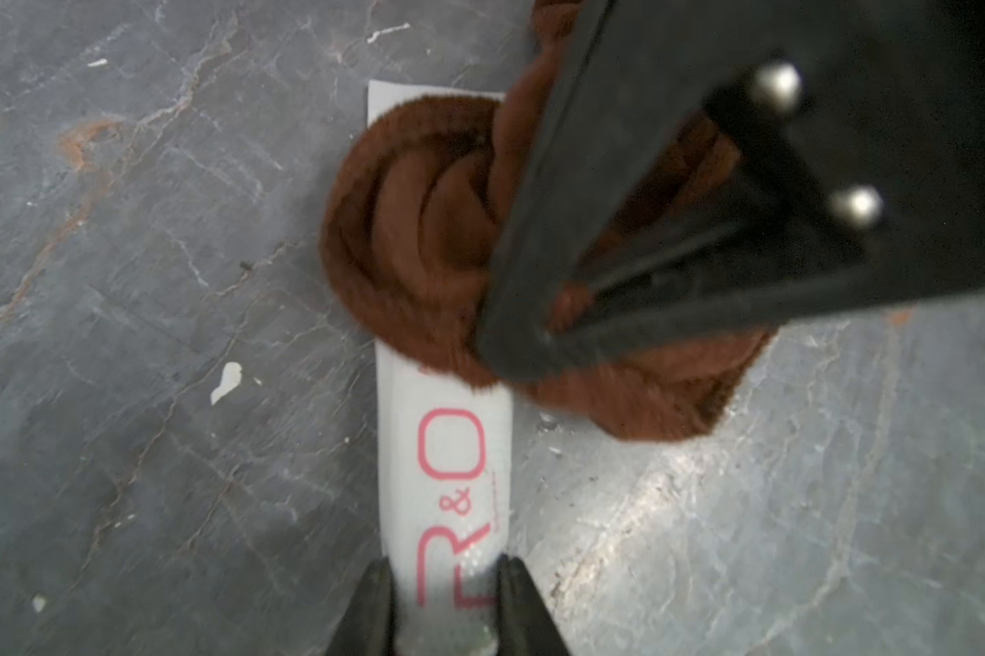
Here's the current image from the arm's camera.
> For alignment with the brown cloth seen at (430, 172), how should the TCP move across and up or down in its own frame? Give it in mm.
3 millimetres left, 68 millimetres up
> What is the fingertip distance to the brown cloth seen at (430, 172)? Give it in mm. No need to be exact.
87 millimetres
